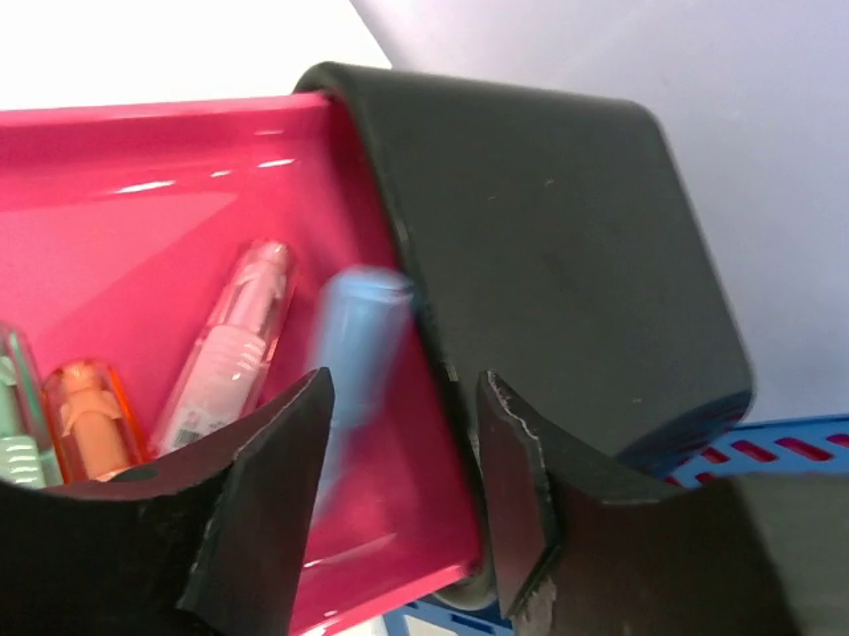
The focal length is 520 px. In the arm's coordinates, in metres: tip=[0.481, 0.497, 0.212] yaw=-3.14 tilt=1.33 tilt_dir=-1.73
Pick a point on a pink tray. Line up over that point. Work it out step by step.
Pink tray: pixel (159, 199)
Going straight down, the gripper lands at: (357, 403)
Error right in the picture ~ -0.070 m
Error up in the picture ~ 0.065 m
Picture right, in the arm's axes = (cos(yaw), sin(yaw)) = (cos(-3.14), sin(-3.14)) = (-1.000, -0.002)
Picture up, in the arm's axes = (-sin(yaw), cos(yaw)) = (0.002, -1.000)
Move = error right * picture right + error up * picture up = -0.070 * (-1.000, -0.002) + 0.065 * (0.002, -1.000) = (0.070, -0.065) m
New position = tip + move = (0.481, 0.497) + (0.070, -0.065) = (0.551, 0.432) m
Length of the move = sqrt(0.070**2 + (-0.065)**2) = 0.096 m
Already lined up (within 0.02 m)? 0.096 >= 0.02, so no
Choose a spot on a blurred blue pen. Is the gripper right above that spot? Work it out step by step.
Blurred blue pen: pixel (358, 345)
Going straight down, the gripper lands at: (357, 403)
Error right in the picture ~ -0.007 m
Error up in the picture ~ 0.015 m
Picture right, in the arm's axes = (cos(yaw), sin(yaw)) = (cos(-3.14), sin(-3.14)) = (-1.000, -0.002)
Picture up, in the arm's axes = (-sin(yaw), cos(yaw)) = (0.002, -1.000)
Move = error right * picture right + error up * picture up = -0.007 * (-1.000, -0.002) + 0.015 * (0.002, -1.000) = (0.007, -0.015) m
New position = tip + move = (0.481, 0.497) + (0.007, -0.015) = (0.488, 0.482) m
Length of the move = sqrt(0.007**2 + (-0.015)**2) = 0.017 m
Lined up (within 0.02 m)? 0.017 < 0.02, so yes
